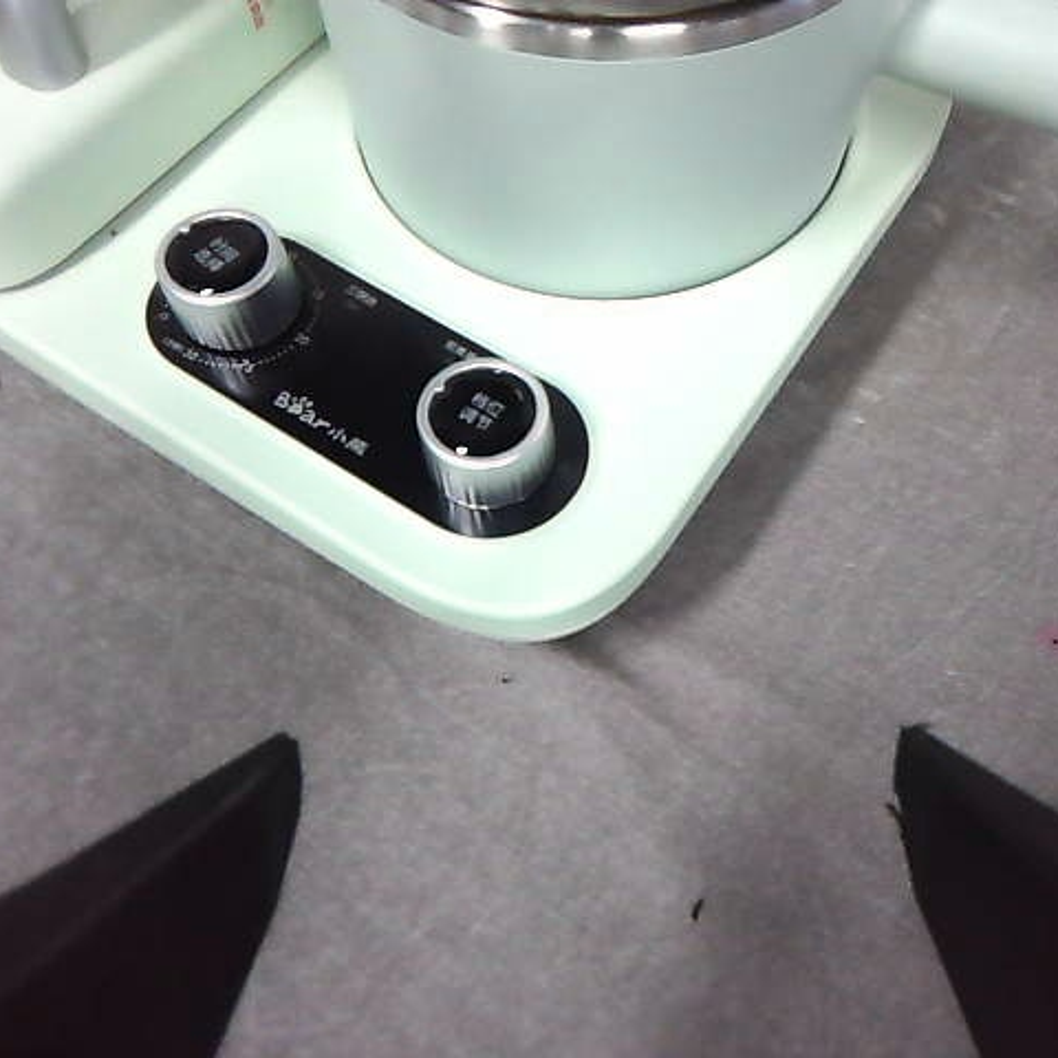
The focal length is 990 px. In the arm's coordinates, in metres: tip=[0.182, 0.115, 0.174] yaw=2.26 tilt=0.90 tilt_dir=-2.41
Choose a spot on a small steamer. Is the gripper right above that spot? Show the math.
Small steamer: pixel (600, 155)
Going straight down, the gripper lands at: (622, 945)
Gap right in the picture ≈ -0.003 m
Gap up in the picture ≈ 0.159 m
Picture right, in the arm's axes = (cos(yaw), sin(yaw)) = (cos(2.26), sin(2.26)) = (-0.636, 0.772)
Picture up, in the arm's axes = (-sin(yaw), cos(yaw)) = (-0.772, -0.636)
Move = gap right × picture right + gap up × picture up = -0.003 × (-0.636, 0.772) + 0.159 × (-0.772, -0.636) = (-0.121, -0.103) m
New position = tip + move = (0.182, 0.115) + (-0.121, -0.103) = (0.061, 0.012) m
Length of the move = √((-0.121)² + (-0.103)²) = 0.159 m
Lined up (within 0.02 m)? 0.159 ≥ 0.02, so no
